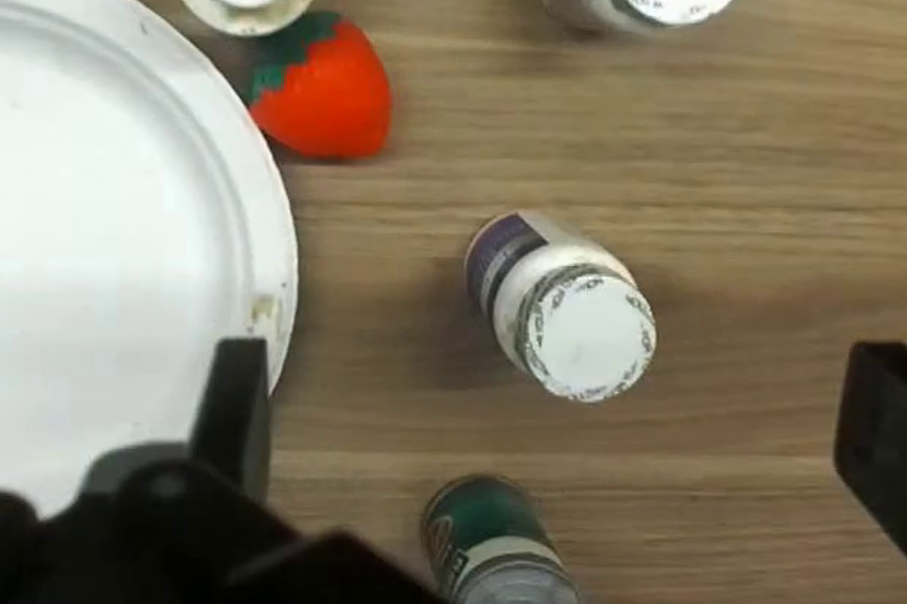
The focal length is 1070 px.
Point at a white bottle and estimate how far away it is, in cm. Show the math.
Location: (556, 294)
Edge pixels: (513, 363), (603, 247)
Size in pixels = √((603 - 513)² + (363 - 247)²) = 147 px
Actual size ≈ 4.5 cm
Distance from the camera = focal length · actual size / size in pixels = 1070 · 4.5 / 147 = 32.8 cm
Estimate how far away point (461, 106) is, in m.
0.381
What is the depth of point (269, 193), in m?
0.363
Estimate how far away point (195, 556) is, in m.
0.104
